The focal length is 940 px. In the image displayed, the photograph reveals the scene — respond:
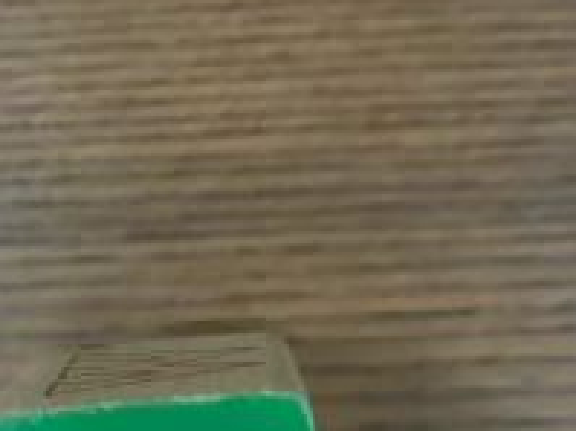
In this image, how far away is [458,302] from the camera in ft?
0.364

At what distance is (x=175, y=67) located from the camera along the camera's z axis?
0.108 m

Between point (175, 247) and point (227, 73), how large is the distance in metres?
0.021

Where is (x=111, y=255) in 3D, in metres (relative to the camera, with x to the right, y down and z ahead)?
(-0.021, 0.005, 0.108)

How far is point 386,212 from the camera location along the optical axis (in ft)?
0.362

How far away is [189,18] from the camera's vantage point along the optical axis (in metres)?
0.108

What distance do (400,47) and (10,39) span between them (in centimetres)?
4.5

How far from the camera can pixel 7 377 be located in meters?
0.108

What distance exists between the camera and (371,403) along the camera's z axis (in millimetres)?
111

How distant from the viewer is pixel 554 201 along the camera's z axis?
0.366 feet

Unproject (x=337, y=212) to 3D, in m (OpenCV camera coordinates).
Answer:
(0.005, 0.000, 0.110)

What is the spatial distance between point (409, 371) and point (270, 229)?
23 mm

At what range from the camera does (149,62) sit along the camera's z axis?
108 millimetres

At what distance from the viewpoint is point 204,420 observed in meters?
0.079

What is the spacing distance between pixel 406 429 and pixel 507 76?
42 mm

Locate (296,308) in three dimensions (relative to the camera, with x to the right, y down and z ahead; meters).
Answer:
(0.001, 0.011, 0.110)

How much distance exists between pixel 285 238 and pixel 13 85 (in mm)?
36
